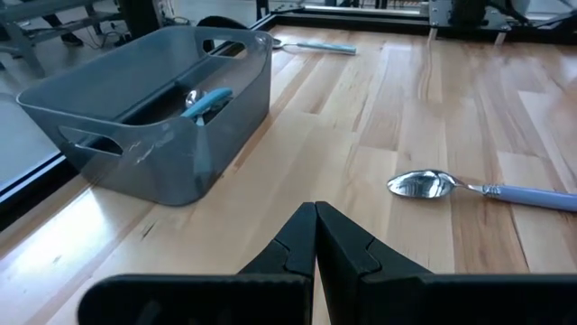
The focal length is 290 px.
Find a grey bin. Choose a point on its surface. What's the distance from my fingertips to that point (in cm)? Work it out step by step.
Where the fingertips would meet: at (317, 216), depth ≈ 11.0 cm
Grey bin: at (106, 107), depth ≈ 29.4 cm
Ahead = object depth − fingertip depth = 29.4 − 11.0 = 18.4 cm
Right of the fingertips ≈ -19.6 cm
Down from the fingertips ≈ -7.7 cm
Total distance = √(ahead² + right² + down²) = √(18.4² + (-19.6)² + (-7.7)²) = 28.0 cm
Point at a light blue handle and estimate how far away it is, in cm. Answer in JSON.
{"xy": [554, 199], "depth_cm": 21.7}
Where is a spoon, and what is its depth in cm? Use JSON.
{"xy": [427, 184], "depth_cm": 23.5}
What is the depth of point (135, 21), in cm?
307.1
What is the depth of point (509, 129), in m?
0.302
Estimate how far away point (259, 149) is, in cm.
28.9
